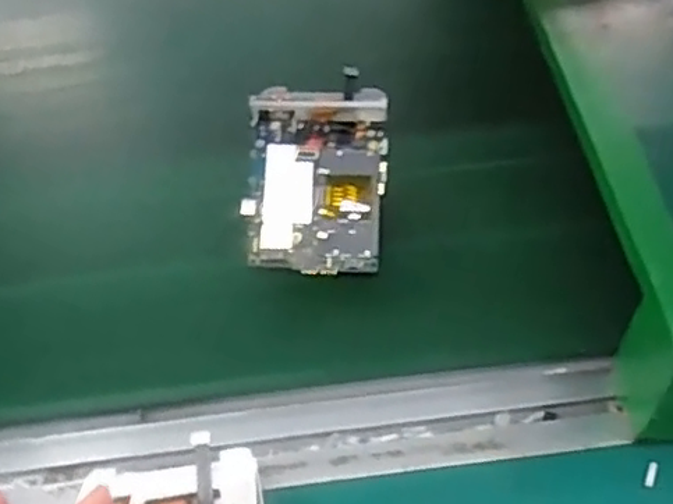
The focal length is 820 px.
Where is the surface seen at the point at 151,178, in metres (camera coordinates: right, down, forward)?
(-0.172, -0.068, 0.756)

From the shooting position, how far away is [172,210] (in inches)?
30.22

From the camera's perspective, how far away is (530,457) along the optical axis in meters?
0.37

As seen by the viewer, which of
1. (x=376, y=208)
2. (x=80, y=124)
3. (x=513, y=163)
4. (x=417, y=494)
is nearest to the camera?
(x=417, y=494)

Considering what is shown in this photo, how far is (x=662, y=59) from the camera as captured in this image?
412mm

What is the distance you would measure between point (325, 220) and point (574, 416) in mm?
157

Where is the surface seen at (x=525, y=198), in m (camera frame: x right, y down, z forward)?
(0.112, -0.032, 0.489)

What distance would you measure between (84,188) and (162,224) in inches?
3.20

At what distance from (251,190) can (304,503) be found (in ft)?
0.54

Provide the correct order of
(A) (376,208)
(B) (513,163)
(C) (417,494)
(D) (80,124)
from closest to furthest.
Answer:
(C) (417,494) → (A) (376,208) → (B) (513,163) → (D) (80,124)

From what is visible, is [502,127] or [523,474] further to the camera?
[502,127]

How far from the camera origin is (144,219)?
753 millimetres

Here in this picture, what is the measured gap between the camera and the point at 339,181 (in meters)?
0.43

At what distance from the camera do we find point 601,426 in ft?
1.27

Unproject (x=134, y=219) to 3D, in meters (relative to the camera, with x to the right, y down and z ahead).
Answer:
(-0.185, -0.030, 0.747)

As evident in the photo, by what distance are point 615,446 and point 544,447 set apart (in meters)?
0.03

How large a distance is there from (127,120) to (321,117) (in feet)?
1.12

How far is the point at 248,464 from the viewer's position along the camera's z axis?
34.6cm

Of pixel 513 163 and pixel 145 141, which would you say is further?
pixel 145 141

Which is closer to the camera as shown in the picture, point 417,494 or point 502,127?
point 417,494

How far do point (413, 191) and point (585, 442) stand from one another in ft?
0.60

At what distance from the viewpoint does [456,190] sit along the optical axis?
0.50 metres
